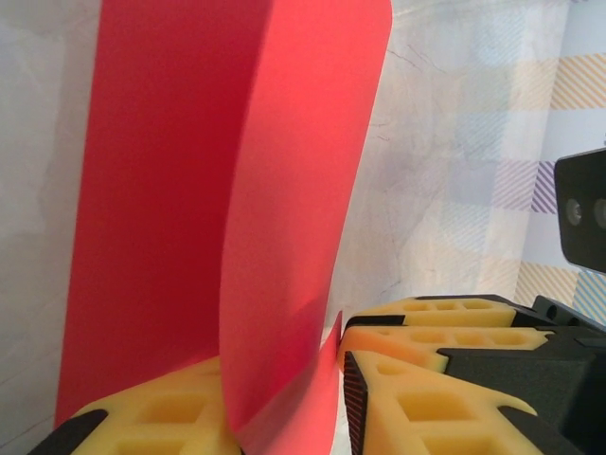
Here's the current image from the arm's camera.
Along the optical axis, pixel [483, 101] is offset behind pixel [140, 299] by 20.2 centimetres.
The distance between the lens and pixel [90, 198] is 7.3 centimetres.
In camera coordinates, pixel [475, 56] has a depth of 24.9 centimetres.
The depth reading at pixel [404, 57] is 17.0 centimetres.
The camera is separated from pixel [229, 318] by 7.0 centimetres.
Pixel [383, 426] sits 5.9 centimetres from the camera.
